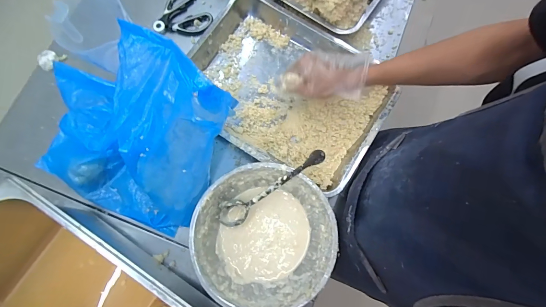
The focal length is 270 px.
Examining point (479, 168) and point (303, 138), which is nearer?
point (479, 168)

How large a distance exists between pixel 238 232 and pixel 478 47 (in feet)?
1.526

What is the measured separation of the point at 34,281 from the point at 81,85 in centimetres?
35.2

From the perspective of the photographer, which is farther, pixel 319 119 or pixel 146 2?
pixel 146 2

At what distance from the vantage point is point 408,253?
0.275m

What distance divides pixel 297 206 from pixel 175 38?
0.446m

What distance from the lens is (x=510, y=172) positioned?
18.3 centimetres

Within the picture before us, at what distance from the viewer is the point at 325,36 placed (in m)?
0.540

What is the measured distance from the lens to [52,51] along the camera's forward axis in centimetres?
55.3

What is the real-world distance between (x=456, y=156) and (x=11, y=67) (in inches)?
96.61

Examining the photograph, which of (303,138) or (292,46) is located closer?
(303,138)

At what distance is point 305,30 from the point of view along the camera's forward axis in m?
0.548

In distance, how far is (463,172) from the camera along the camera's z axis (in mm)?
222

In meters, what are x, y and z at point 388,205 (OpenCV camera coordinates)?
(0.140, 0.063, 0.329)

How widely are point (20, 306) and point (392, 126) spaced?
0.763 m

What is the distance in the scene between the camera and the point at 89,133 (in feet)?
1.482

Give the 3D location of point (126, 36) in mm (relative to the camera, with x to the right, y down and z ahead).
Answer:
(-219, -175, 408)

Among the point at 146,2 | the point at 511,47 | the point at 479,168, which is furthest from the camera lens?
the point at 146,2

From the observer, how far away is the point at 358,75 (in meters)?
0.441

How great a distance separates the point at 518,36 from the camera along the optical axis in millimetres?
345

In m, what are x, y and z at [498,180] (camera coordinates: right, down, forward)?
(0.156, 0.019, 0.188)

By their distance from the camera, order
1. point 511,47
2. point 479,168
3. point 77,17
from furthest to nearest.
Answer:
point 77,17 > point 511,47 > point 479,168

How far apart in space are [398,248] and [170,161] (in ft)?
1.240
